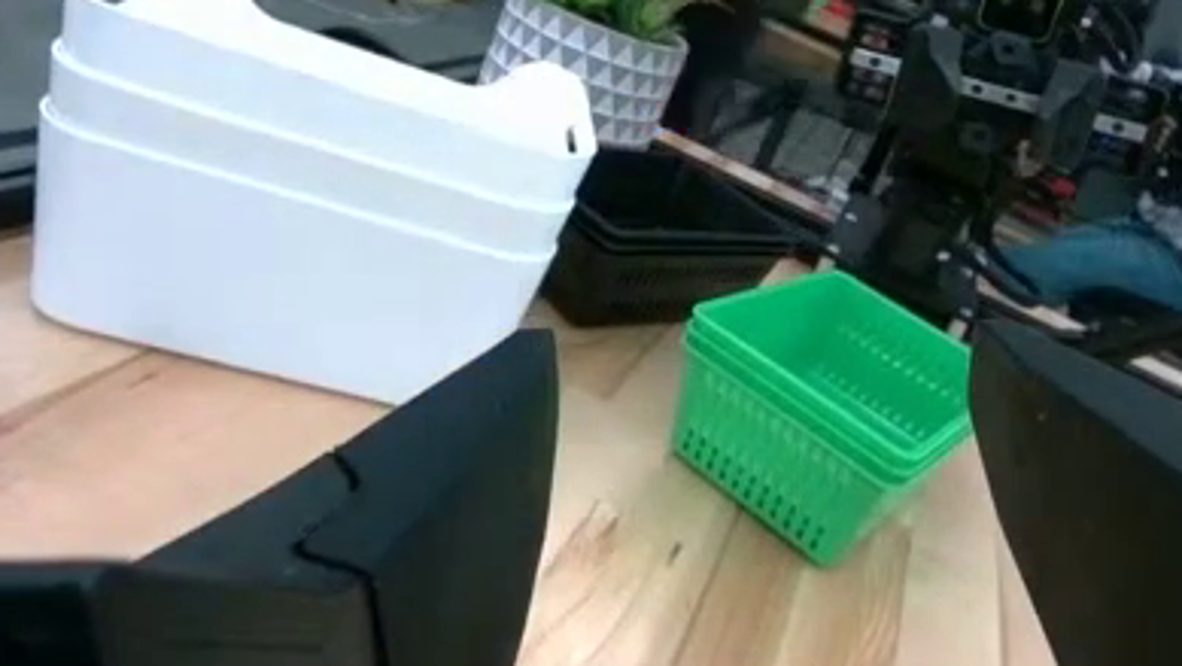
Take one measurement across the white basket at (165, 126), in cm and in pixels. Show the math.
Actual span ≈ 18.2 cm
Edge pixels: (53, 81), (558, 236)
Apparent span = √((558 − 53)² + (236 − 81)²) = 528 px
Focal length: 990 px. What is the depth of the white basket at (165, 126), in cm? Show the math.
Depth = focal length × actual span ÷ apparent span = 990 × 18.2 ÷ 528 = 34.1 cm
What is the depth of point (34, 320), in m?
0.36
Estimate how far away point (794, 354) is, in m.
0.53
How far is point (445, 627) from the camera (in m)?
0.07
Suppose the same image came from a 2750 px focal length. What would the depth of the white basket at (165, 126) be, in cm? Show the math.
Depth = focal length × actual span ÷ apparent span = 2750 × 18.2 ÷ 528 = 94.8 cm
